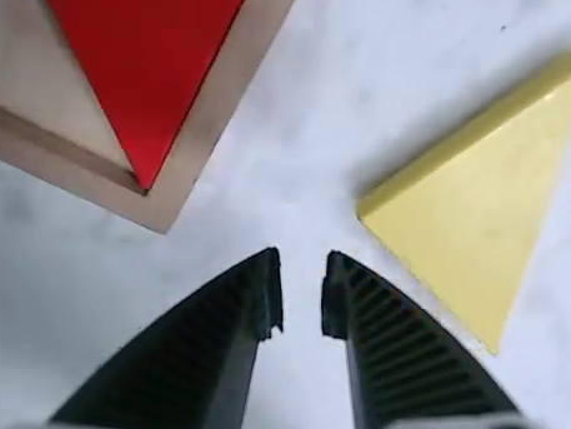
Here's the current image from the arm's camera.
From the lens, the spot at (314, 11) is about 13 cm away.
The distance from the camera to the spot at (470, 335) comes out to 18 cm.
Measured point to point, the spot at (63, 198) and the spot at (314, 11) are 9 cm apart.
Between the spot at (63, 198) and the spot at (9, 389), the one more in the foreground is the spot at (63, 198).
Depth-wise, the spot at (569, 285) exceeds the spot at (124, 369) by 7 cm.
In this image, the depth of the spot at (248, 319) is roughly 11 cm.
